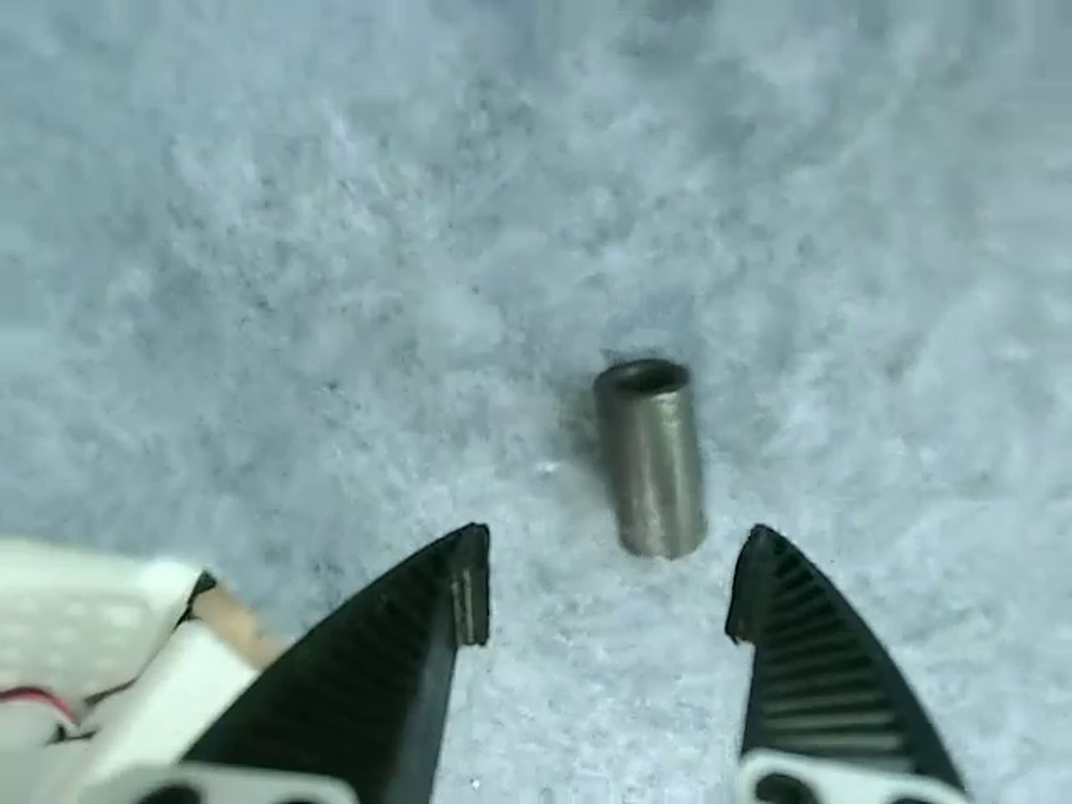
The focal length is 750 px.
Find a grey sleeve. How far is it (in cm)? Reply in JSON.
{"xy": [652, 454], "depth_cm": 13.5}
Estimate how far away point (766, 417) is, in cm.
14.4
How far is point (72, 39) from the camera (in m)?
0.124
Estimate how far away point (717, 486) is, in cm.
15.2
